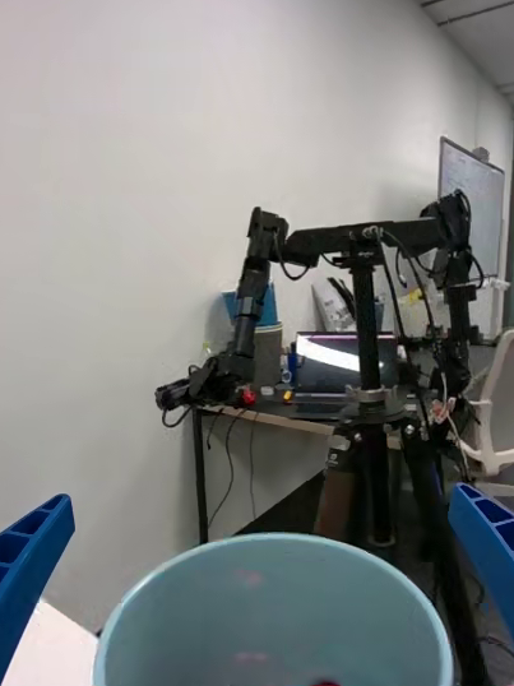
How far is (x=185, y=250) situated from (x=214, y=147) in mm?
417

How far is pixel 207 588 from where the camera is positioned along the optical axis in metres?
0.30

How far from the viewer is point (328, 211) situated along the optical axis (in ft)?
8.34

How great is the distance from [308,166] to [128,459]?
155.9 cm

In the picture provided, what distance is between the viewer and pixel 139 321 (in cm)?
162.7

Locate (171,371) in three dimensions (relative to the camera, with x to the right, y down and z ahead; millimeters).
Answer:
(-298, 101, 1754)

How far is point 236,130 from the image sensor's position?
1.95 meters

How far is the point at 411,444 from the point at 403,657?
52.8 centimetres

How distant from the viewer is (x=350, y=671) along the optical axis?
281 millimetres

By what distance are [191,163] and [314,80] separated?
3.203 ft

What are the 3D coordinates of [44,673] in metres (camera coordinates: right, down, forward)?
(-0.210, 0.327, 0.477)

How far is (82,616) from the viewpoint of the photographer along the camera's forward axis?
1.51m

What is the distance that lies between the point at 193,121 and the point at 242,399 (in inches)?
38.75

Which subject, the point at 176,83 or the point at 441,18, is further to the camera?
the point at 441,18

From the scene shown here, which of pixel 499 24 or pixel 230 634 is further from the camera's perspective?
pixel 499 24

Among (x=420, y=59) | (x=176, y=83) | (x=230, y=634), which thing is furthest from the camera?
(x=420, y=59)

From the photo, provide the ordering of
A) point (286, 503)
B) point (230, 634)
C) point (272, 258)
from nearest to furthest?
1. point (230, 634)
2. point (272, 258)
3. point (286, 503)

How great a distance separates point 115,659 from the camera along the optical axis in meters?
0.23

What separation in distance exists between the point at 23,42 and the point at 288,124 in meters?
1.21

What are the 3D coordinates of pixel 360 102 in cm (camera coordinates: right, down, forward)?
(56.0, -130.3, 274.5)

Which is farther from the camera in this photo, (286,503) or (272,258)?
(286,503)

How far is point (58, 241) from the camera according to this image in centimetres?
138.6

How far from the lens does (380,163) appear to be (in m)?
3.00
